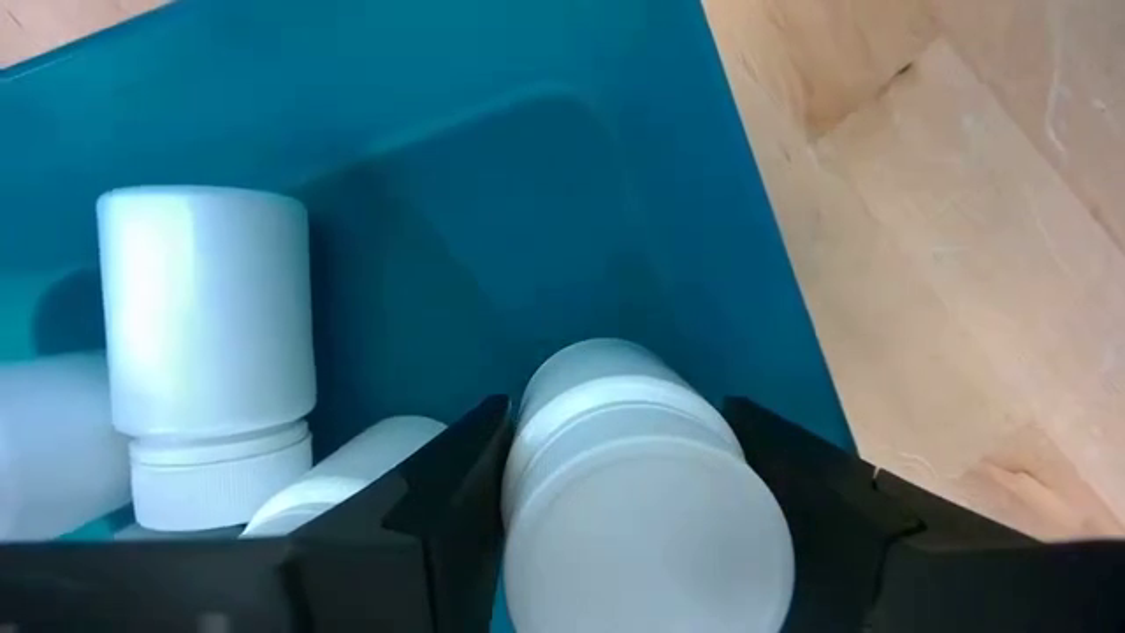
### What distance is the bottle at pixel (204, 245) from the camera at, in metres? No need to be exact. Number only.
0.11

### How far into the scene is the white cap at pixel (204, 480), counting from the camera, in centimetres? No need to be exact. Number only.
11

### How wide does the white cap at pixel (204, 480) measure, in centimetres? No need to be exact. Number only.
2

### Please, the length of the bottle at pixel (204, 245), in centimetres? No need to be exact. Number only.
7

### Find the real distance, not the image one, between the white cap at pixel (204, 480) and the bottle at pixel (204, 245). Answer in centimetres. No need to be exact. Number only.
5

